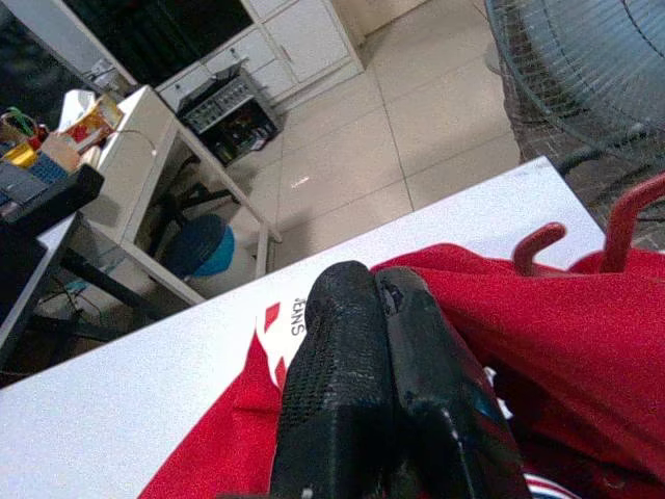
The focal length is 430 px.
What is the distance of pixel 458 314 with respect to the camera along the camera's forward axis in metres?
0.085

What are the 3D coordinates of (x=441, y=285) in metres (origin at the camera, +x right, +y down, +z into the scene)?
(0.022, 0.007, 0.087)

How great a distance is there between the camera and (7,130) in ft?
2.906

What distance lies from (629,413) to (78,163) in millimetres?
1146

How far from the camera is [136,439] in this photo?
367mm

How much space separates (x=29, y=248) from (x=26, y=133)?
0.318 meters

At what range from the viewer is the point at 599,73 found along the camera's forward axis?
397 millimetres

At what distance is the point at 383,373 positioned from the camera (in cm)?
6.0

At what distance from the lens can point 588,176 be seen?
0.651 meters

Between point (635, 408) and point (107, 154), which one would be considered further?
point (107, 154)

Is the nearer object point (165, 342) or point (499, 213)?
point (499, 213)

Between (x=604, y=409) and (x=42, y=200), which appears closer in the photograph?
(x=604, y=409)

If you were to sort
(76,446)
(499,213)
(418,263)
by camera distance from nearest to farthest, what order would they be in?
(418,263)
(499,213)
(76,446)

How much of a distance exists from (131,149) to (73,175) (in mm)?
247

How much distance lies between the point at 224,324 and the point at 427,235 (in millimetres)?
208

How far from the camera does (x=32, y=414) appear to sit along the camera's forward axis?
480 mm

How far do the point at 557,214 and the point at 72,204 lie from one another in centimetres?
88.0

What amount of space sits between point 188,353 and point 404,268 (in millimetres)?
368

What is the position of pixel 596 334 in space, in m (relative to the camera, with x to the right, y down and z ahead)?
(0.049, 0.016, 0.078)

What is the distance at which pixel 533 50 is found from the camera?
41.0cm

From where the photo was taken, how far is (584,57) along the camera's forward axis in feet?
1.290

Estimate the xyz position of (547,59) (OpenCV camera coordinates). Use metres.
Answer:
(0.206, -0.186, 0.408)

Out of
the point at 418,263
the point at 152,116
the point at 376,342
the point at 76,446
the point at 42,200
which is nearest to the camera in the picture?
the point at 376,342
